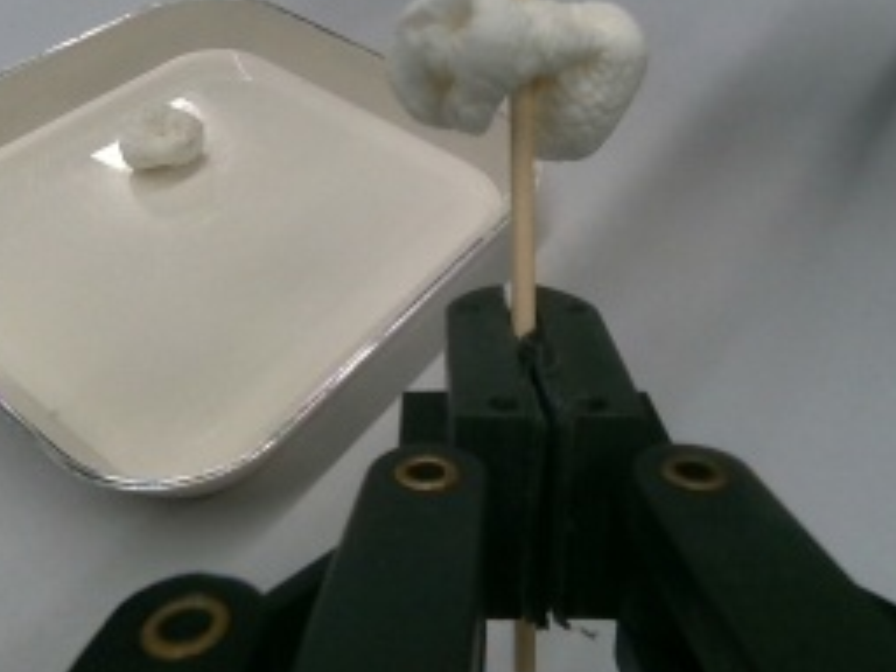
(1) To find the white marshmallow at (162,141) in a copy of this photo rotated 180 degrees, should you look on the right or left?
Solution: right
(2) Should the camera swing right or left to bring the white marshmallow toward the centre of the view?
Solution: left
